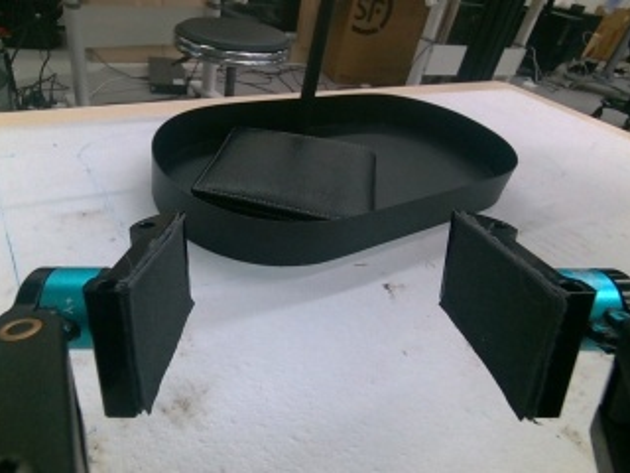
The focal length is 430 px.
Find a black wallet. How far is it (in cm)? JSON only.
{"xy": [280, 176], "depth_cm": 28.5}
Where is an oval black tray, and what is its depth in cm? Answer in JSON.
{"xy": [445, 162], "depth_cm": 38.2}
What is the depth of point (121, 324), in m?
0.071
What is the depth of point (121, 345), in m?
0.072
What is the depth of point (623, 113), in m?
2.820
